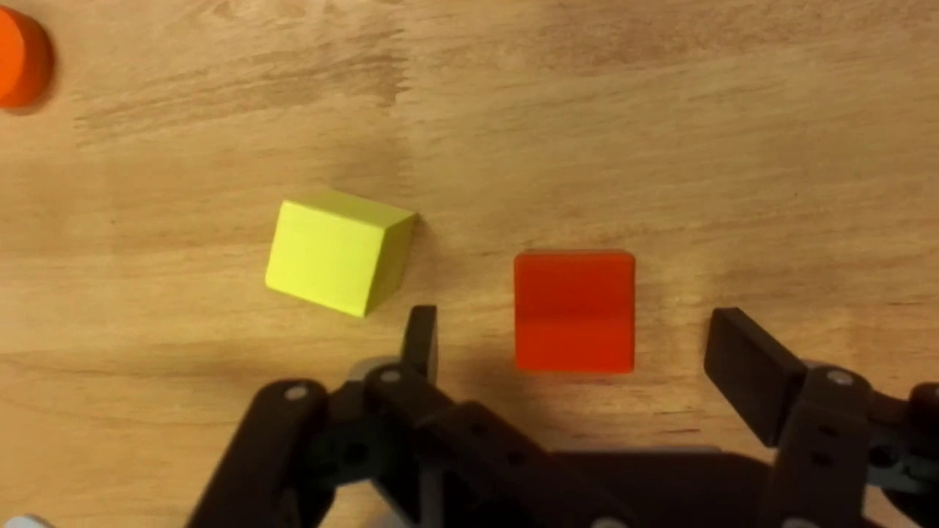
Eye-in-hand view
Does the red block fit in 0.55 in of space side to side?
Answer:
no
